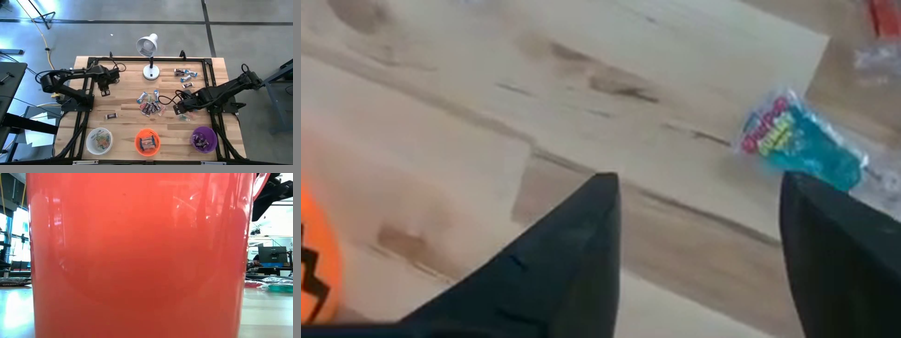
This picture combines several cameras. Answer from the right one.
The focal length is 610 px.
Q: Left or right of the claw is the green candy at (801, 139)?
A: right
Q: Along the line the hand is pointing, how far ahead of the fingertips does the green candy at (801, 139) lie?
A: 123 mm
